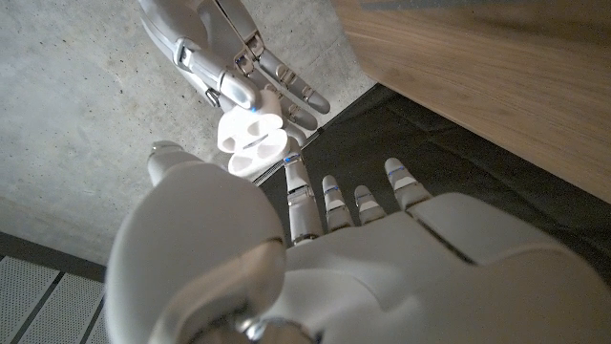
the spot at (134, 95) minus the spot at (469, 188) depth:
33 cm
range the spot at (416, 71) to the spot at (469, 188):
27 cm
closer one (the spot at (90, 270), the spot at (336, 84)):
the spot at (336, 84)
distance camera to the spot at (136, 90):
73 cm
nearest pick (the spot at (98, 264), the spot at (416, 71)):
the spot at (416, 71)
